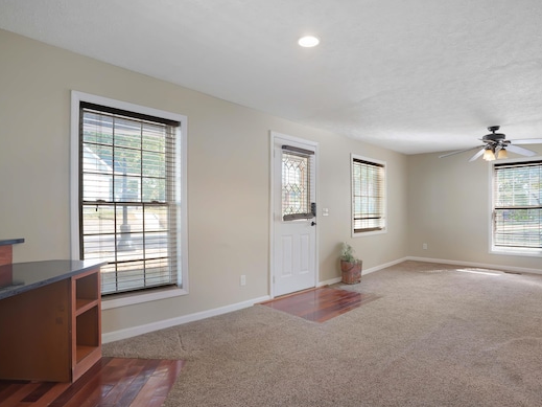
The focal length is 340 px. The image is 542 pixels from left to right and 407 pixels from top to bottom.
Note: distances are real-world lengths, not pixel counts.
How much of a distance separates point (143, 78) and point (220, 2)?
1.52 meters

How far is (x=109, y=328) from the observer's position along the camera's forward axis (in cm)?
305

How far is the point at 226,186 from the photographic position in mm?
3964

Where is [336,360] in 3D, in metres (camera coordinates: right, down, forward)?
(0.53, 1.25, 2.69)

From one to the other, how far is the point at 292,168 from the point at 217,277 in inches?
75.7

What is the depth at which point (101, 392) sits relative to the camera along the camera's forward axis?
7.27ft

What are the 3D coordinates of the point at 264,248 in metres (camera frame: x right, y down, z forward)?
(-0.08, 0.58, 4.41)

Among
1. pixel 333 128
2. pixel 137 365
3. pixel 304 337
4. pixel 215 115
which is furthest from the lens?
pixel 333 128

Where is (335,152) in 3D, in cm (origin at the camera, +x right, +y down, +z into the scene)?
(109, -86, 567)

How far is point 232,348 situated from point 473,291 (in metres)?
3.81

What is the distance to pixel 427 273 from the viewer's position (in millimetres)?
6174

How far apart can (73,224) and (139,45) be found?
1.54 m

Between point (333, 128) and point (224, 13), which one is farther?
point (333, 128)

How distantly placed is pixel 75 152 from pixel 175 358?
1881 millimetres

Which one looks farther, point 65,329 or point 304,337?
point 304,337

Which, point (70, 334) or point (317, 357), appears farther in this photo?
point (317, 357)

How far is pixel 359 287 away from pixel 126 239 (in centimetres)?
349

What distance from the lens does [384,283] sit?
545 cm

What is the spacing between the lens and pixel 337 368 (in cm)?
255

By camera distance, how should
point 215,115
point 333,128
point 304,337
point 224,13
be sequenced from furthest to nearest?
point 333,128, point 215,115, point 304,337, point 224,13

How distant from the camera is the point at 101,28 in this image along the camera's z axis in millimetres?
2469

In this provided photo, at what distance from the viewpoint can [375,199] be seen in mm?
6792

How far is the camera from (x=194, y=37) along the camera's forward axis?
2531mm
